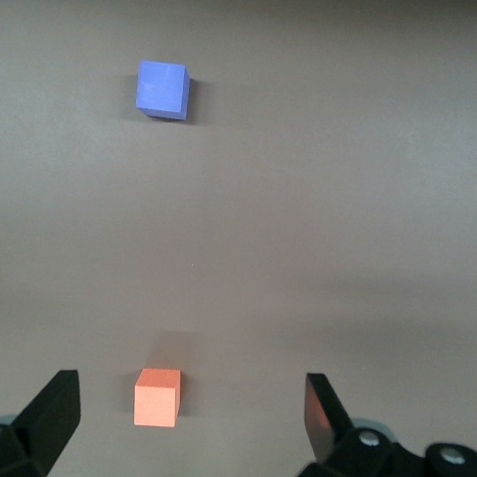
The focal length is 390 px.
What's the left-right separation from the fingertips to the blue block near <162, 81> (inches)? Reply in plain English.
2.5 inches to the left, approximately.
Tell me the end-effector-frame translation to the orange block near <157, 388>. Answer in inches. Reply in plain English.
Shift 3.1 inches to the left, 8.1 inches down and 15.1 inches forward.
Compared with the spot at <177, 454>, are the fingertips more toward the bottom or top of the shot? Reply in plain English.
The fingertips are nearer the top of the shot than the spot at <177, 454>.
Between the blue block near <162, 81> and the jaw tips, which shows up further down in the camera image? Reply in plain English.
The jaw tips are further down in the camera image.
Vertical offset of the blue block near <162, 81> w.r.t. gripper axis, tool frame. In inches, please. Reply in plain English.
The blue block near <162, 81> is 8.9 inches up.
